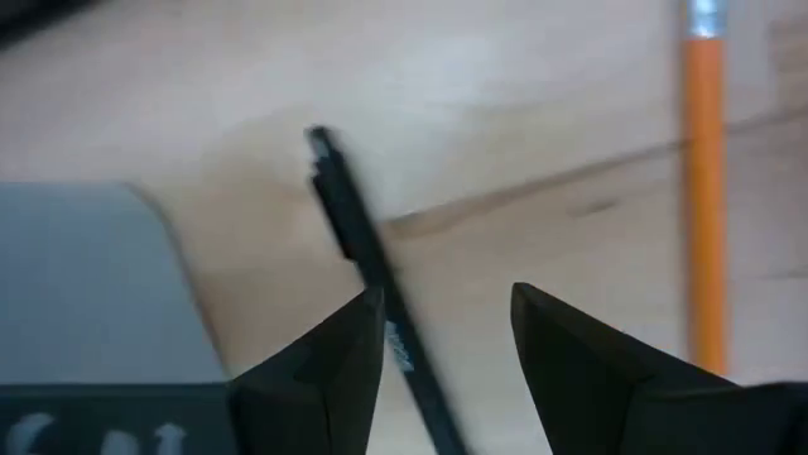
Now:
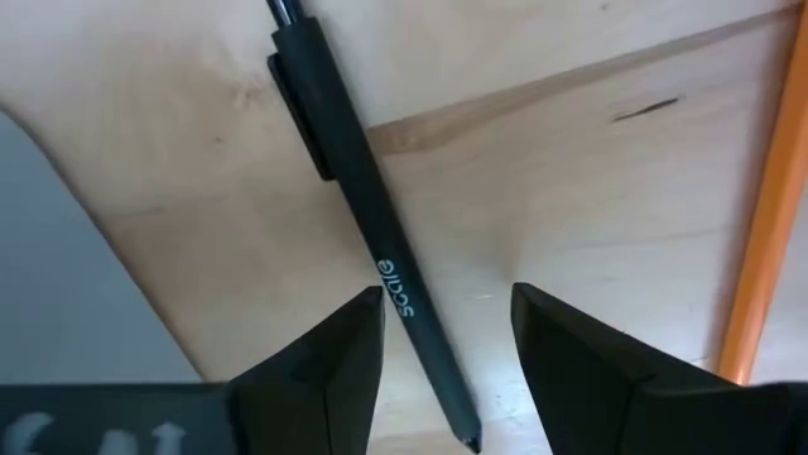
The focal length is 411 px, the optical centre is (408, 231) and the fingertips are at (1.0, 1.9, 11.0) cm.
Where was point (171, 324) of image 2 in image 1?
[223, 356]
